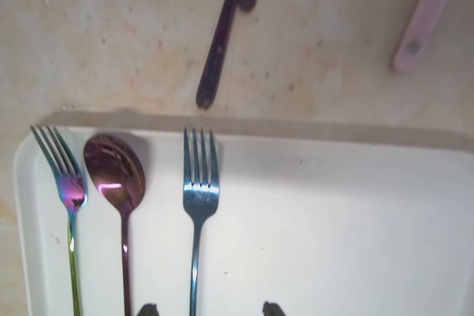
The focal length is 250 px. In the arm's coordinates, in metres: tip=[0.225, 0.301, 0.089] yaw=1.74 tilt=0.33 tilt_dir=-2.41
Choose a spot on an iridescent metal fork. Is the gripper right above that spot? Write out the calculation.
Iridescent metal fork: at (61, 161)
Spot straight below the gripper: (236, 217)
Gap right in the image ≈ -0.117 m
Gap up in the image ≈ 0.032 m
Image right, in the arm's axes = (cos(yaw), sin(yaw)) = (cos(1.74), sin(1.74)) = (-0.168, 0.986)
Image up, in the arm's axes = (-sin(yaw), cos(yaw)) = (-0.986, -0.168)
Move = gap right · image right + gap up · image up = -0.117 · (-0.168, 0.986) + 0.032 · (-0.986, -0.168) = (-0.012, -0.121) m
New position = tip + move = (0.225, 0.301) + (-0.012, -0.121) = (0.213, 0.180) m
Length of the move = √((-0.012)² + (-0.121)²) = 0.122 m
Lined up (within 0.02 m)? 0.122 ≥ 0.02, so no
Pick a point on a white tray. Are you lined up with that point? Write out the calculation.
White tray: at (366, 235)
Spot straight below the gripper: (236, 217)
Gap right in the image ≈ 0.080 m
Gap up in the image ≈ -0.006 m
Image right, in the arm's axes = (cos(yaw), sin(yaw)) = (cos(1.74), sin(1.74)) = (-0.168, 0.986)
Image up, in the arm's axes = (-sin(yaw), cos(yaw)) = (-0.986, -0.168)
Move = gap right · image right + gap up · image up = 0.080 · (-0.168, 0.986) + (-0.006) · (-0.986, -0.168) = (-0.008, 0.080) m
New position = tip + move = (0.225, 0.301) + (-0.008, 0.080) = (0.217, 0.381) m
Length of the move = √((-0.008)² + 0.080²) = 0.080 m
Lined up (within 0.02 m)? 0.080 ≥ 0.02, so no
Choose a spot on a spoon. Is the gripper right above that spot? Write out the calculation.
Spoon: at (114, 167)
Spot straight below the gripper: (236, 217)
Gap right in the image ≈ -0.072 m
Gap up in the image ≈ 0.033 m
Image right, in the arm's axes = (cos(yaw), sin(yaw)) = (cos(1.74), sin(1.74)) = (-0.168, 0.986)
Image up, in the arm's axes = (-sin(yaw), cos(yaw)) = (-0.986, -0.168)
Move = gap right · image right + gap up · image up = -0.072 · (-0.168, 0.986) + 0.033 · (-0.986, -0.168) = (-0.020, -0.077) m
New position = tip + move = (0.225, 0.301) + (-0.020, -0.077) = (0.205, 0.224) m
Length of the move = √((-0.020)² + (-0.077)²) = 0.080 m
Lined up (within 0.02 m)? 0.080 ≥ 0.02, so no
